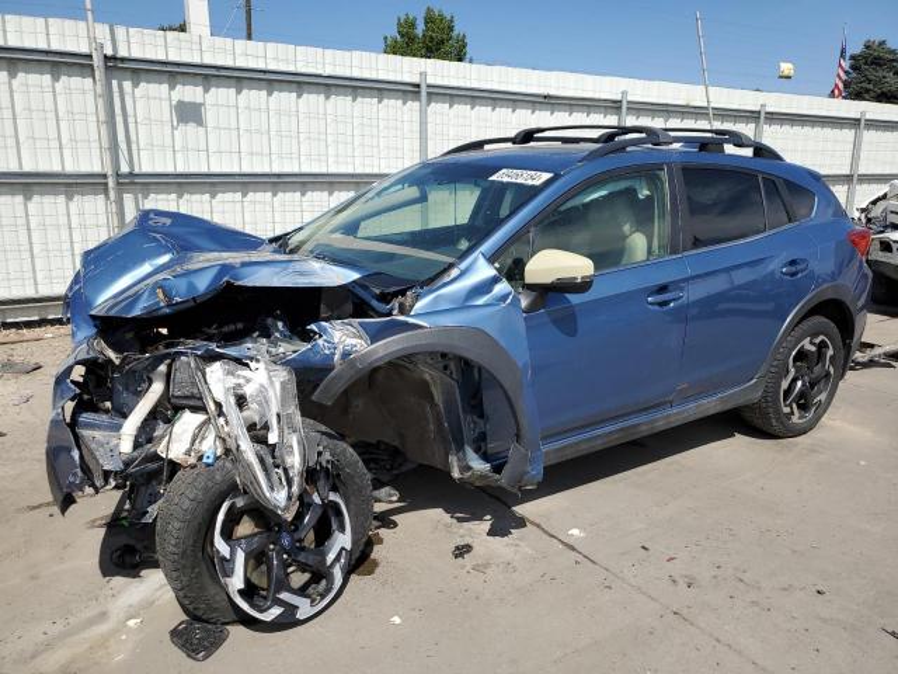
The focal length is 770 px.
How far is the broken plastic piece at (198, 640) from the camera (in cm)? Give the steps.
Endpoints: (169, 635), (228, 635)
Real span ≈ 22.5 cm
Span in pixels = 228 - 169 = 59 px
Depth = focal length × real span / span in pixels = 770 × 22.5 / 59 = 293.6 cm
